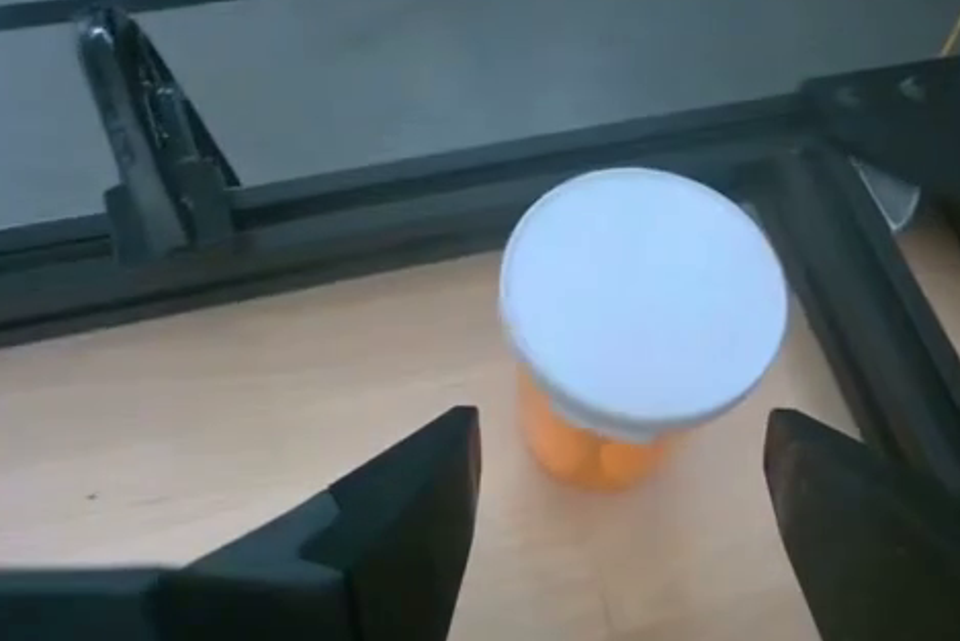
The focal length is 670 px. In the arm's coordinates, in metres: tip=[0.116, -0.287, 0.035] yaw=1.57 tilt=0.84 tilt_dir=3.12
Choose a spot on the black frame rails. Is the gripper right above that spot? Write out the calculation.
Black frame rails: at (893, 359)
Going straight down, the gripper lands at: (626, 449)
Error right in the picture ≈ 0.067 m
Error up in the picture ≈ 0.033 m
Picture right, in the arm's axes = (cos(yaw), sin(yaw)) = (cos(1.57), sin(1.57)) = (0.001, 1.000)
Picture up, in the arm's axes = (-sin(yaw), cos(yaw)) = (-1.000, 0.001)
Move = error right × picture right + error up × picture up = 0.067 × (0.001, 1.000) + 0.033 × (-1.000, 0.001) = (-0.033, 0.067) m
Goal = tip + move = (0.116, -0.287) + (-0.033, 0.067) = (0.083, -0.220) m
Distance to move = √((-0.033)² + 0.067²) = 0.075 m
Lined up (within 0.02 m)? 0.075 ≥ 0.02, so no
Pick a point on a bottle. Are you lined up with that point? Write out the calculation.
Bottle: at (643, 295)
Going straight down, the gripper lands at: (626, 449)
Error right in the picture ≈ 0.002 m
Error up in the picture ≈ 0.021 m
Picture right, in the arm's axes = (cos(yaw), sin(yaw)) = (cos(1.57), sin(1.57)) = (0.001, 1.000)
Picture up, in the arm's axes = (-sin(yaw), cos(yaw)) = (-1.000, 0.001)
Move = error right × picture right + error up × picture up = 0.002 × (0.001, 1.000) + 0.021 × (-1.000, 0.001) = (-0.021, 0.002) m
Goal = tip + move = (0.116, -0.287) + (-0.021, 0.002) = (0.095, -0.285) m
Distance to move = √((-0.021)² + 0.002²) = 0.021 m
Lined up (within 0.02 m)? 0.021 ≥ 0.02, so no
